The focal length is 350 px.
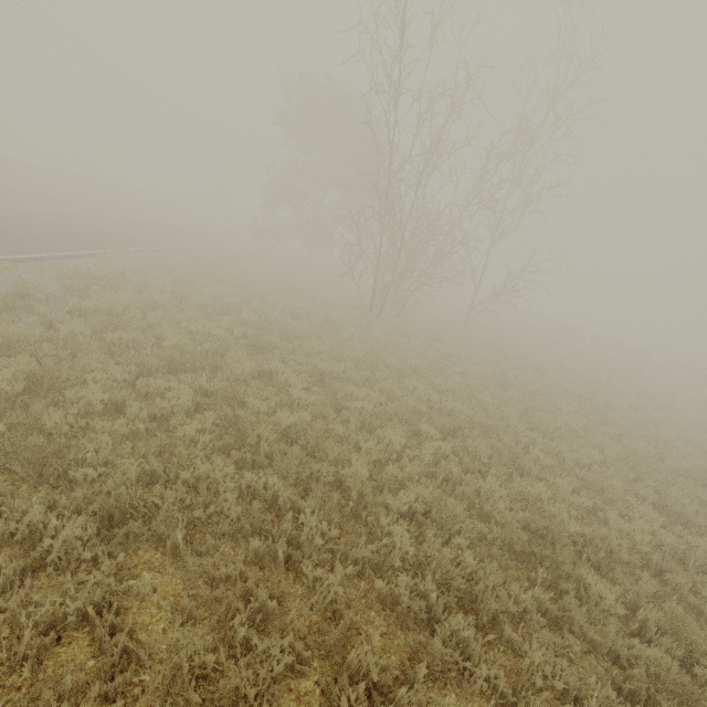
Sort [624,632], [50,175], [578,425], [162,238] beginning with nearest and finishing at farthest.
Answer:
1. [624,632]
2. [578,425]
3. [162,238]
4. [50,175]

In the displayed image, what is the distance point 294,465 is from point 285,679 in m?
2.53

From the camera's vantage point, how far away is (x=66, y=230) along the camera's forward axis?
16078 millimetres

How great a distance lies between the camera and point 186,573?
3662 mm

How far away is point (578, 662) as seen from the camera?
4.16 m

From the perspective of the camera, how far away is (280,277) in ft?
67.6

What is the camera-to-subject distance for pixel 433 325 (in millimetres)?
19984

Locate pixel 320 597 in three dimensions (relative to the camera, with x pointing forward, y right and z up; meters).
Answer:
(3.65, -0.34, -2.51)

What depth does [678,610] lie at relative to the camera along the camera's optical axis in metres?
4.93

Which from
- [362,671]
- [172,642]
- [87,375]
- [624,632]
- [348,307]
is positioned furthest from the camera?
[348,307]

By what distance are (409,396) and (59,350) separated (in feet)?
24.6

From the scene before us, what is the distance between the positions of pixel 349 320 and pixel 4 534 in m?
12.7

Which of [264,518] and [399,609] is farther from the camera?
[264,518]

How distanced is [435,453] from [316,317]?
27.5 ft

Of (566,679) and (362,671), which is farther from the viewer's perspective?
(566,679)

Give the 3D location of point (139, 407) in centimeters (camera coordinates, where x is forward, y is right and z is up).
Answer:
(600, -363, -91)

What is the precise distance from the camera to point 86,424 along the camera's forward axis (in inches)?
215

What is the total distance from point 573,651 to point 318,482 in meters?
3.70

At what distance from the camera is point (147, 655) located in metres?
2.80

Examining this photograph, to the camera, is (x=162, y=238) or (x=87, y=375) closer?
(x=87, y=375)

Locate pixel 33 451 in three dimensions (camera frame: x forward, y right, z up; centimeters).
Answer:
(408, -369, -113)
